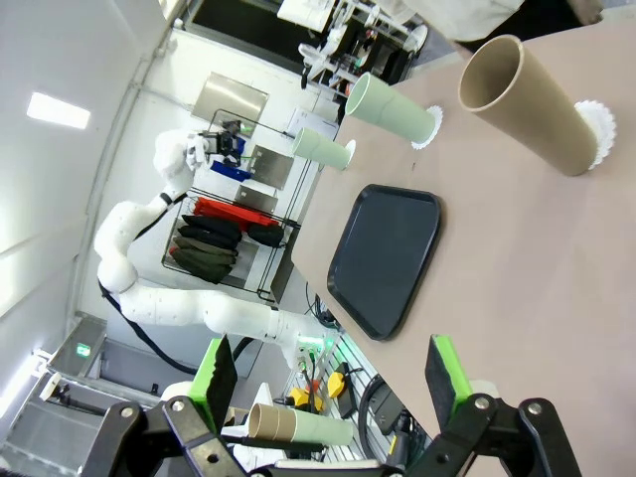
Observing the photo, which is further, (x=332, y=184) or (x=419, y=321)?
(x=332, y=184)

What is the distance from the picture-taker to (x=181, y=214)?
4.079 meters

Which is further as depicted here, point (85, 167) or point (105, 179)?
point (105, 179)

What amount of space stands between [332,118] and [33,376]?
15.322 ft

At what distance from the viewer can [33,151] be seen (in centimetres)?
207.7

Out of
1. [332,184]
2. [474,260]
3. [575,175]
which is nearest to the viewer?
[575,175]

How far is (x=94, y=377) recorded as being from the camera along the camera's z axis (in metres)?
3.988

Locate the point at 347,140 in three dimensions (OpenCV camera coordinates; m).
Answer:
(0.088, -0.342, 1.087)

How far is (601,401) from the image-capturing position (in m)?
0.224

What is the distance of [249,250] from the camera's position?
4.473 meters

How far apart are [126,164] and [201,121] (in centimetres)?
107.1

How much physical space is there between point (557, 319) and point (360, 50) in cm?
319.0

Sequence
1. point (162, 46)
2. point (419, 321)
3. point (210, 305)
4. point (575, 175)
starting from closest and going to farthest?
point (575, 175)
point (419, 321)
point (210, 305)
point (162, 46)

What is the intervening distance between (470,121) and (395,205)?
0.731 ft

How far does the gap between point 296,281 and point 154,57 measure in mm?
3284

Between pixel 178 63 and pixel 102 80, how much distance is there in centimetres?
123.7

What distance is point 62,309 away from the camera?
362.8 centimetres

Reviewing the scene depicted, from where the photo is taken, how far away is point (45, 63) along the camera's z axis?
1.743 meters

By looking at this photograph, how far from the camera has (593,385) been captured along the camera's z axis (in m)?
0.239

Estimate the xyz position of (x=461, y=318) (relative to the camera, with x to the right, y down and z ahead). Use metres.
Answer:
(0.184, 0.088, 0.436)

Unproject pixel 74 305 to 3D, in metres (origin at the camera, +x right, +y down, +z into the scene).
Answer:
(-3.211, 0.725, 3.915)

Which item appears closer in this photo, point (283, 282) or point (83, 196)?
point (83, 196)

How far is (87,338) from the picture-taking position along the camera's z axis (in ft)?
13.050
